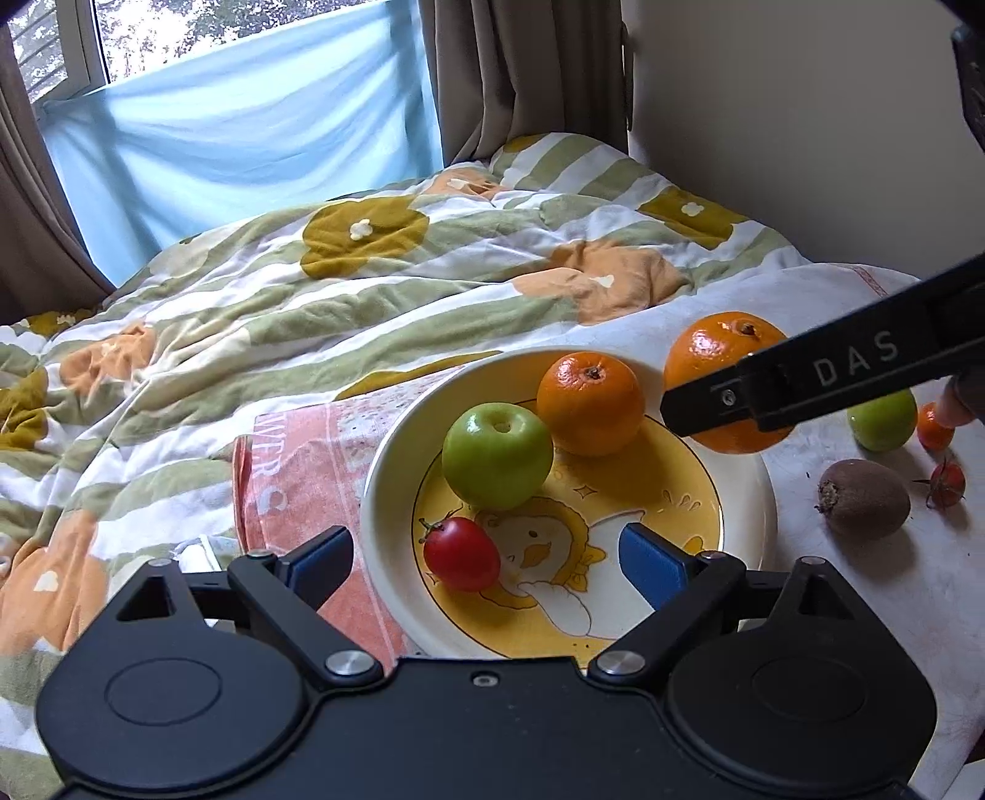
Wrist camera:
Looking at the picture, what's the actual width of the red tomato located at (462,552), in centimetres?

About 3.7 cm.

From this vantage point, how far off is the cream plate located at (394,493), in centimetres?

About 22.5 cm from the camera.

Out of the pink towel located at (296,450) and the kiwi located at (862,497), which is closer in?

The kiwi.

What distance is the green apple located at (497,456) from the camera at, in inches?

Its depth is about 8.0 in.

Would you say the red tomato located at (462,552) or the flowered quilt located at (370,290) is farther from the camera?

The flowered quilt, by depth.

